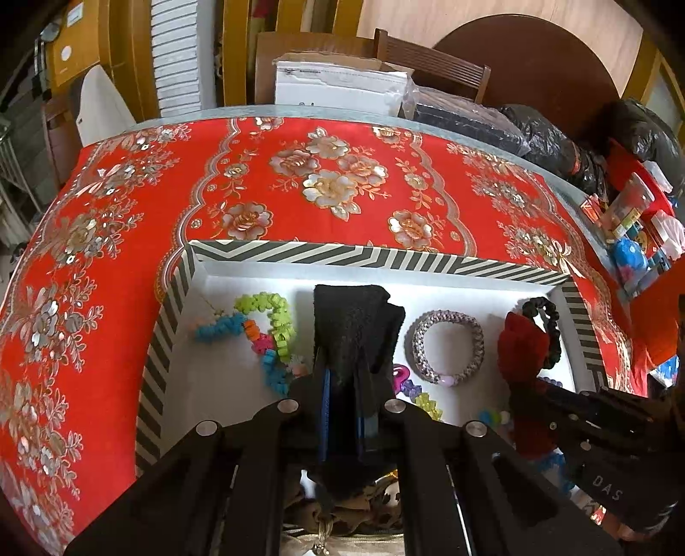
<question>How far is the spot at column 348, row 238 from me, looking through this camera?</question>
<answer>21.3cm</answer>
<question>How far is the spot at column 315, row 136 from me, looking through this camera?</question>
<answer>30.3cm</answer>
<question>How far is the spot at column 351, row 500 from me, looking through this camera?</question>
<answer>10.3cm</answer>
